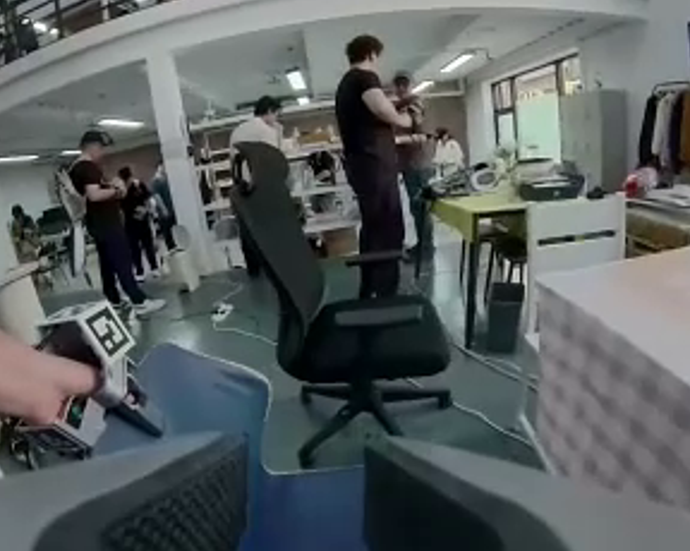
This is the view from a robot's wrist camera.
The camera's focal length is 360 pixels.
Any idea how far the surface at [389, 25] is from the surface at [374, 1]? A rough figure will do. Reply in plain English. Roughly 0.7 metres in a straight line.
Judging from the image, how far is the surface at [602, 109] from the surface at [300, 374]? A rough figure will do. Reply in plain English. roughly 4.7 metres
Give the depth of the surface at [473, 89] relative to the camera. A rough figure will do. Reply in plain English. 5.3 metres, roughly.
